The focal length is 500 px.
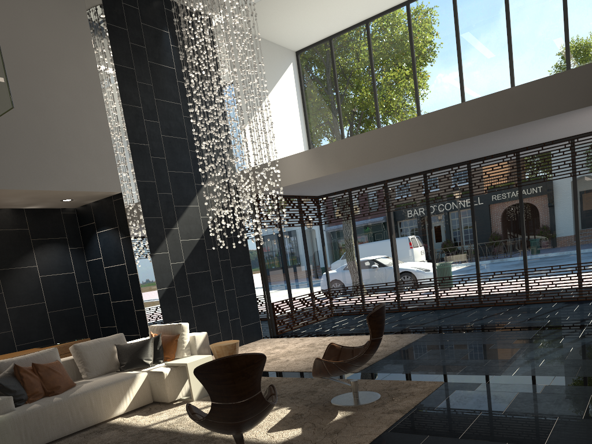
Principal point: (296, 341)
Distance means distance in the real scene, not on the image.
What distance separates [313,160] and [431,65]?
3.15 metres

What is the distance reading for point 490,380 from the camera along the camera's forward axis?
4.92 m

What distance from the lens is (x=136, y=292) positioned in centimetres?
771

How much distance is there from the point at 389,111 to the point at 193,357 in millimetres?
7078

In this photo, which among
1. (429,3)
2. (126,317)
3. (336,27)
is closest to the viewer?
(126,317)

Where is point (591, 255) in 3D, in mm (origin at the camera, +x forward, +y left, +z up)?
(8625, -5106, 1487)

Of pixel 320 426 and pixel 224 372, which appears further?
pixel 320 426

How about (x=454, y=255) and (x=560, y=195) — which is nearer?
(x=560, y=195)

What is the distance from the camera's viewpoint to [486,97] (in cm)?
695

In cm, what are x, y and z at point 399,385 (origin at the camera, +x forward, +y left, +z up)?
(520, -108, -45)

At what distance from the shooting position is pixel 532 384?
4608mm

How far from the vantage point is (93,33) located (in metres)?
7.08

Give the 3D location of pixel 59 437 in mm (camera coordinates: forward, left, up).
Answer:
(4995, 2372, -964)

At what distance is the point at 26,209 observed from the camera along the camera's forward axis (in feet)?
24.8

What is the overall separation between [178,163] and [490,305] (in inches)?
250

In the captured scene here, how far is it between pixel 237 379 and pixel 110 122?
588cm

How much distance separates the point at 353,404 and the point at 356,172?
5.48m

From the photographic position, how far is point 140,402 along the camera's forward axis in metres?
5.76

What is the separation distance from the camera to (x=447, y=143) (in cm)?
739

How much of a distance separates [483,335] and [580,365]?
86.2 inches

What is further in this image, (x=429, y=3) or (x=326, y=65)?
(x=326, y=65)

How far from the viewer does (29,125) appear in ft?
20.8

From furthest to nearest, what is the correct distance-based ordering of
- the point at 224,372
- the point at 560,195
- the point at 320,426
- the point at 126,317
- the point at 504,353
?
the point at 560,195 → the point at 126,317 → the point at 504,353 → the point at 320,426 → the point at 224,372
